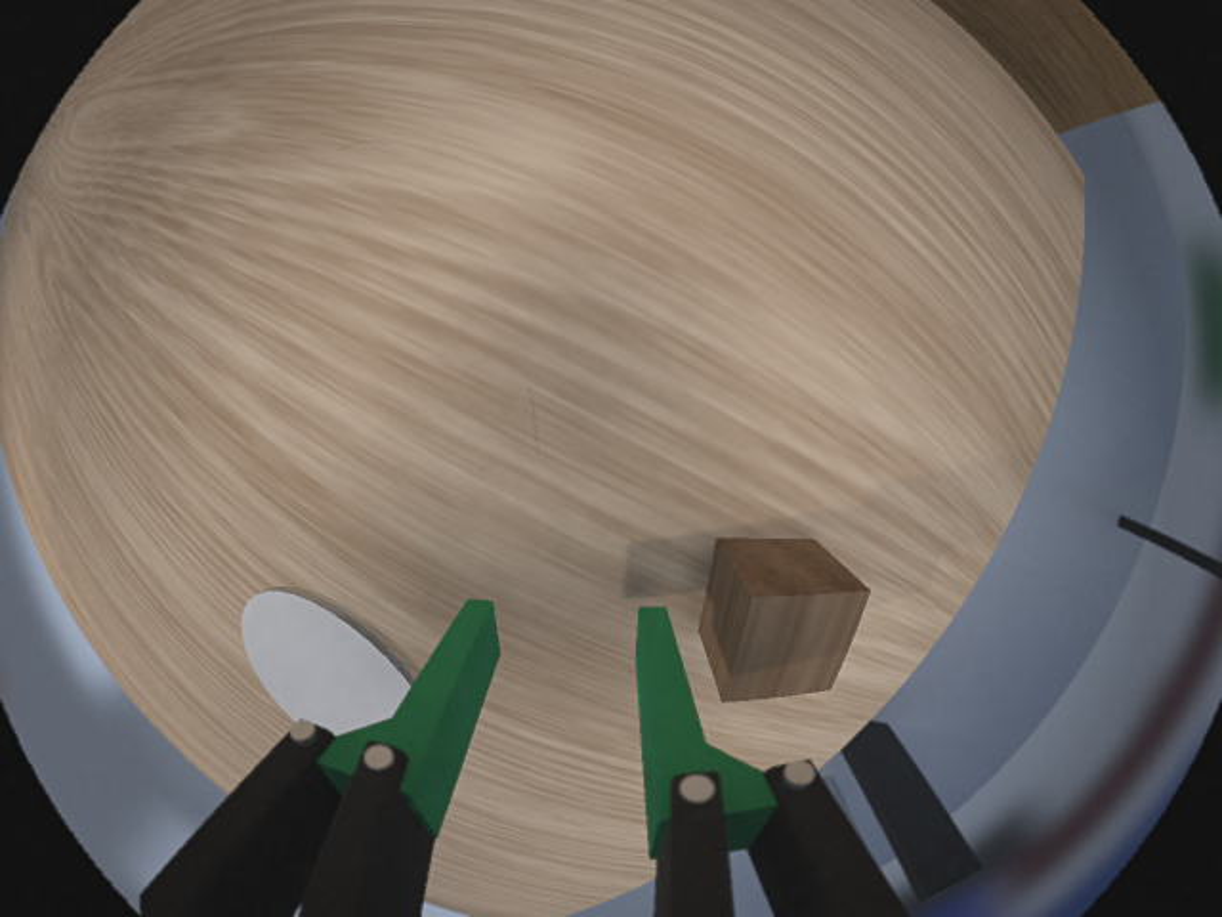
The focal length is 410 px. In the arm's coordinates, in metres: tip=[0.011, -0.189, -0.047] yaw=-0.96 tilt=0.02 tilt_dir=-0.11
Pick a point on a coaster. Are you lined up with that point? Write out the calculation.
Coaster: at (321, 661)
Where the gripper would land: (572, 586)
Error right in the picture ≈ -0.103 m
Error up in the picture ≈ -0.046 m
Picture right, in the arm's axes = (cos(yaw), sin(yaw)) = (cos(-0.96), sin(-0.96)) = (0.574, -0.819)
Picture up, in the arm's axes = (-sin(yaw), cos(yaw)) = (0.819, 0.574)
Move = error right × picture right + error up × picture up = -0.103 × (0.574, -0.819) + (-0.046) × (0.819, 0.574) = (-0.097, 0.058) m
New position = tip + move = (0.011, -0.189) + (-0.097, 0.058) = (-0.086, -0.131) m
Length of the move = √((-0.097)² + 0.058²) = 0.113 m
Lined up (within 0.02 m)? 0.113 ≥ 0.02, so no
